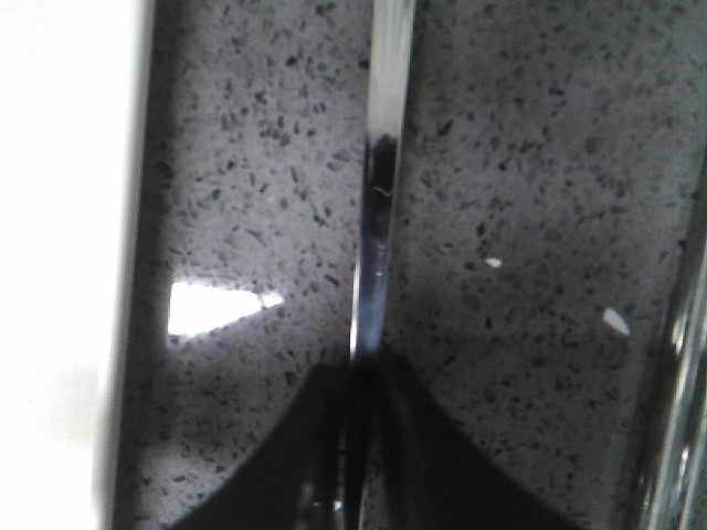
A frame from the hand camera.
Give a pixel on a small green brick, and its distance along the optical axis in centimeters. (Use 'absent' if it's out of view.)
absent
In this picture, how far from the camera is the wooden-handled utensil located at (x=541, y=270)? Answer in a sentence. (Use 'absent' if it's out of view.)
absent
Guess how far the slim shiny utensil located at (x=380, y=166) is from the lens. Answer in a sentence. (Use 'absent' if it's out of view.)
The range from the camera to the slim shiny utensil located at (x=380, y=166) is 11.5 cm.
